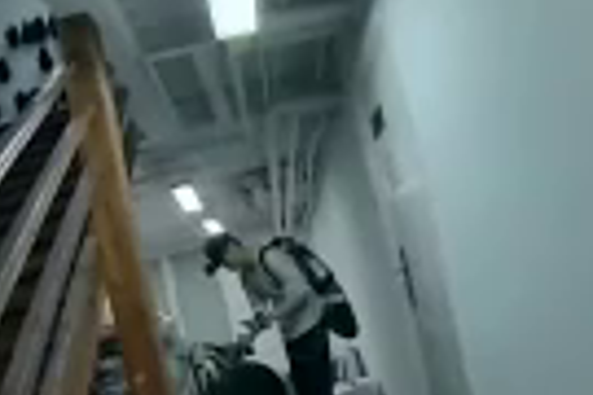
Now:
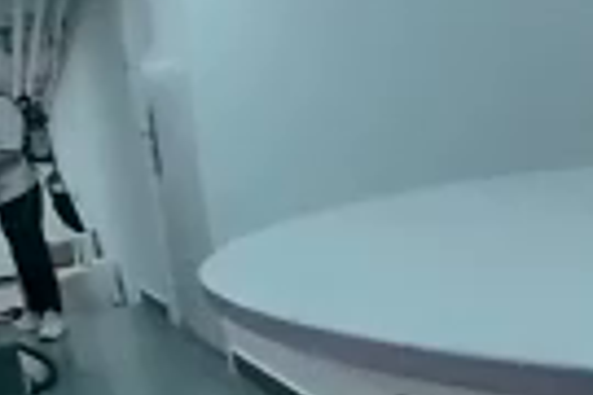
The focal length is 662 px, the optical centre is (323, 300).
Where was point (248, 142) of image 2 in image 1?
[495, 290]
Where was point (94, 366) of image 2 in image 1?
out of view
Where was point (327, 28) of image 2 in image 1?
[557, 195]
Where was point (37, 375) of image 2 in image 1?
out of view
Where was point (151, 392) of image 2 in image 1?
out of view
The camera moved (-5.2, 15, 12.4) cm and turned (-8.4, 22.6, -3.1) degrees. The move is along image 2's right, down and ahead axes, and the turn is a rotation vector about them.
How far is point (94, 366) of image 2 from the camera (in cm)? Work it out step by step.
Match in image 1: out of view, so can't triangulate
Depth ≈ 295.5 cm
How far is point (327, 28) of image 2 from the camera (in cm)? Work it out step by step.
Match in image 1: (557, 195)
Lens distortion: too large to triangulate
Depth ≈ 142.8 cm
